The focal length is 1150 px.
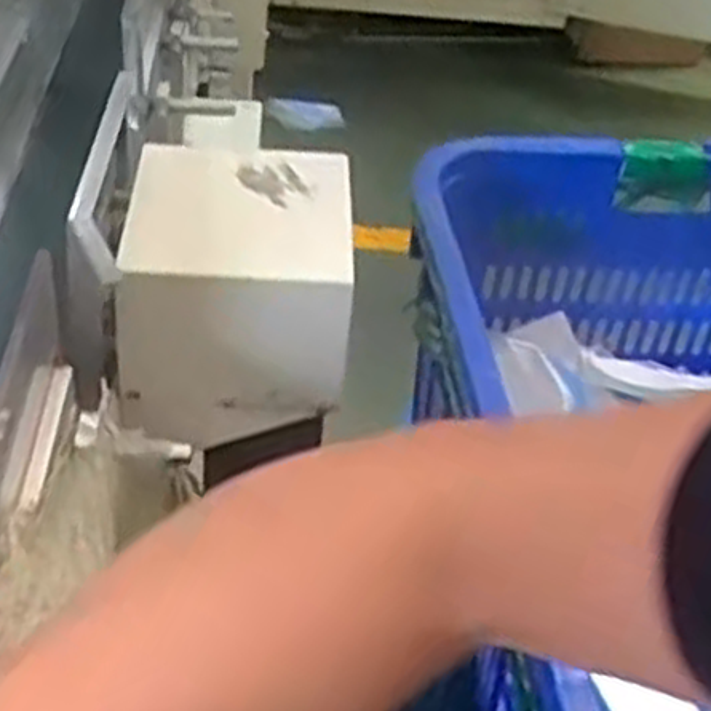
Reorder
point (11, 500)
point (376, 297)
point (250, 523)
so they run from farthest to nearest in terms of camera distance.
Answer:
1. point (376, 297)
2. point (11, 500)
3. point (250, 523)

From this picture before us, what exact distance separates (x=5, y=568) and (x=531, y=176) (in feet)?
2.289

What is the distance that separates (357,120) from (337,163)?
6.848ft

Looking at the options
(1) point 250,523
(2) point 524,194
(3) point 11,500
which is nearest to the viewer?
(1) point 250,523

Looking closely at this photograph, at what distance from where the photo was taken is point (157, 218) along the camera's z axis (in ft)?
2.527

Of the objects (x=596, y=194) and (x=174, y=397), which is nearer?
(x=174, y=397)

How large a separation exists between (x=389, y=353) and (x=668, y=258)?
1.073 m

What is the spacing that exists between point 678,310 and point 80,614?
964 millimetres

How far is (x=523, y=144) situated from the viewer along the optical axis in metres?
1.061

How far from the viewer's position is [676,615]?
0.291m

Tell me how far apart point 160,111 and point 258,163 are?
0.129 m

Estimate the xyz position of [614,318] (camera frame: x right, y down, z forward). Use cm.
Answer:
(25.3, -3.7, 116.5)

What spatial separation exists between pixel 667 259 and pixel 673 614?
2.918ft

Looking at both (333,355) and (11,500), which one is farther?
(333,355)

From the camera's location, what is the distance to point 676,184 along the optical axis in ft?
3.606

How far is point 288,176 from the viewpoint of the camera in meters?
0.807

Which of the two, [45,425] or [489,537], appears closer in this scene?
[489,537]

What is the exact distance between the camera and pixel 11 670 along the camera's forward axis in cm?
29.0

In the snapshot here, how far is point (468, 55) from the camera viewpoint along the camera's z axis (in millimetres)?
2870

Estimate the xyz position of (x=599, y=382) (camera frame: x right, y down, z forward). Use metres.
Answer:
(0.216, 0.023, 1.058)

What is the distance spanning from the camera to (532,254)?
1.118m

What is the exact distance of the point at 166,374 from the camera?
0.758 m

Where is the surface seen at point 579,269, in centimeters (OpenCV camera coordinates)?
(21.4, -8.4, 113.5)
